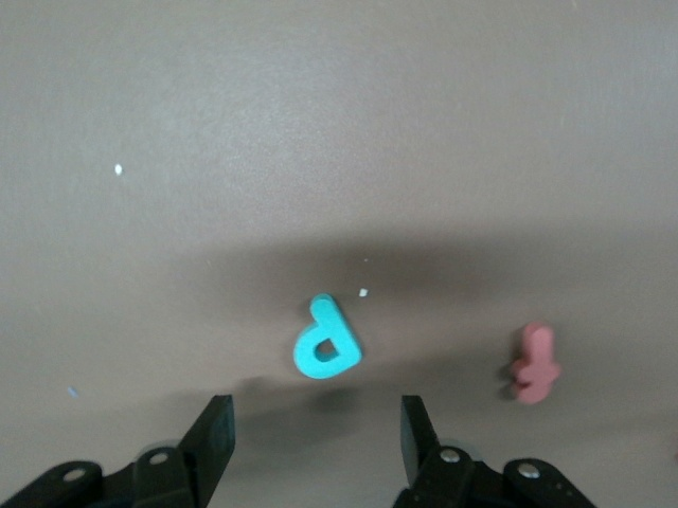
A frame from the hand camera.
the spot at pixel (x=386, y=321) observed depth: 0.172 m
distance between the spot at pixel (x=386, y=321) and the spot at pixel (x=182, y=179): 0.100 m
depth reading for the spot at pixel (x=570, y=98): 0.162 m
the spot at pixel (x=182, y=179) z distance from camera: 0.161 m
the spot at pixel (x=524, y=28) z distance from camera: 0.157 m
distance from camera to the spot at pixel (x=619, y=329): 0.176 m
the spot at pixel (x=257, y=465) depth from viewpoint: 0.180 m
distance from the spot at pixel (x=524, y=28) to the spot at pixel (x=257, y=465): 0.211 m
